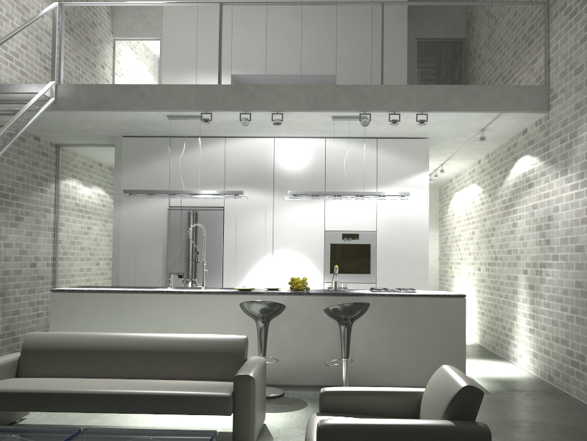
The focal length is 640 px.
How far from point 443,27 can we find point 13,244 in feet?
26.7

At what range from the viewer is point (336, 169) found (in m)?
8.65

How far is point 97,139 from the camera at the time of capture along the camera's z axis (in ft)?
30.1

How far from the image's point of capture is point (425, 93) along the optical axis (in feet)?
23.4

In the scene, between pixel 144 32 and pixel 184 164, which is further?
pixel 144 32

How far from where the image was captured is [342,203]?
339 inches

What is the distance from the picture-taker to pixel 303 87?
284 inches

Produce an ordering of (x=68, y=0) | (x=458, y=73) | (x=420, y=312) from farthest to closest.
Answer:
1. (x=458, y=73)
2. (x=68, y=0)
3. (x=420, y=312)

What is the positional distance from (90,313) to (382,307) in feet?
10.2

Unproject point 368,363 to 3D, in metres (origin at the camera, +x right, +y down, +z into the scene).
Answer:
(0.78, 1.49, 6.59)

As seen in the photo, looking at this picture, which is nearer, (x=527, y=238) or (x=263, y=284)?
(x=527, y=238)

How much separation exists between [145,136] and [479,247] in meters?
5.49

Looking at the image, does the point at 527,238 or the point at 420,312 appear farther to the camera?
the point at 527,238

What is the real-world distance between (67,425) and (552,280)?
16.5 feet

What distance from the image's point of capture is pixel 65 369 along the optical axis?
5.01 meters

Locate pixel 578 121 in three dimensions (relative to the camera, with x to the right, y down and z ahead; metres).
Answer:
(2.80, -0.97, 6.22)

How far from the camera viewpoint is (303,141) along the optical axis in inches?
342

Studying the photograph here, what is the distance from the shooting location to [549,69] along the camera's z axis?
707 cm

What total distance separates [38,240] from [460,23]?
8102mm

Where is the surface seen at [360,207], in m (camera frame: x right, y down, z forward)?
(0.91, -0.17, 8.60)

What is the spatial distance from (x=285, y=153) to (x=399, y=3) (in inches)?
98.3

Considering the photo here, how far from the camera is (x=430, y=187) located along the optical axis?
14225mm

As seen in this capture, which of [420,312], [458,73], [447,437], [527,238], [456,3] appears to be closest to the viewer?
[447,437]
